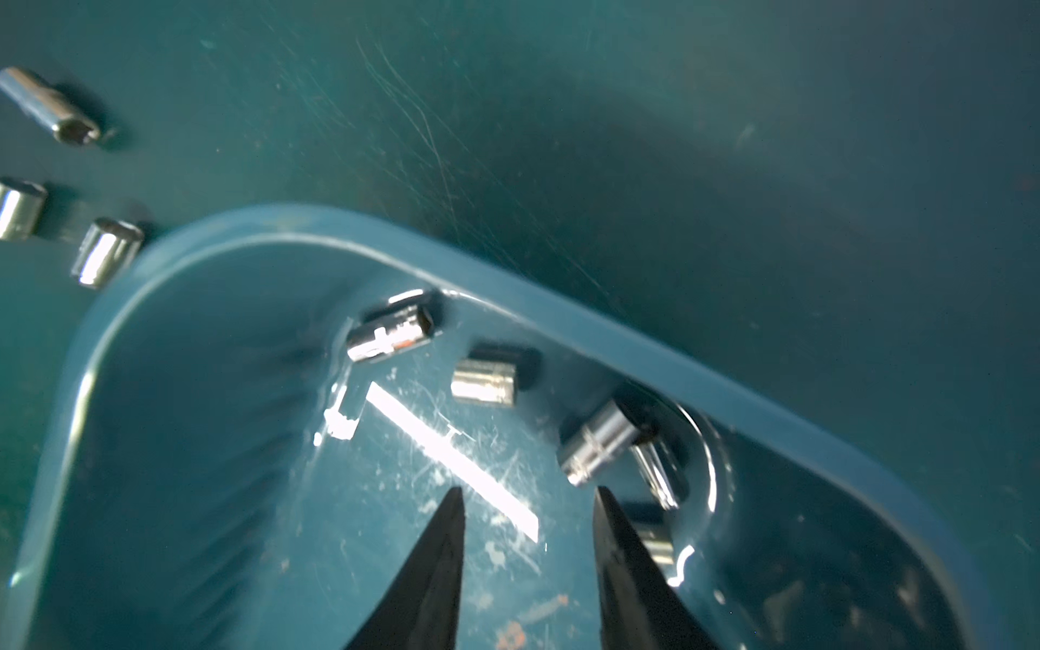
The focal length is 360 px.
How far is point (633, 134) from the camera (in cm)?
10.8
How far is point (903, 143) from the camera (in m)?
0.101
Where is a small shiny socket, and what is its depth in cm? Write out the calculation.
Pixel: (110, 247)
Edges: (89, 287), (122, 222)
Apparent size = sqrt((122 - 89)^2 + (287 - 222)^2) = 73 px
True size ≈ 2.3 cm
Distance from the camera = focal length * true size / apparent size = 360 * 2.3 / 73 = 11.3 cm
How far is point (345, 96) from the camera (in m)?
0.115
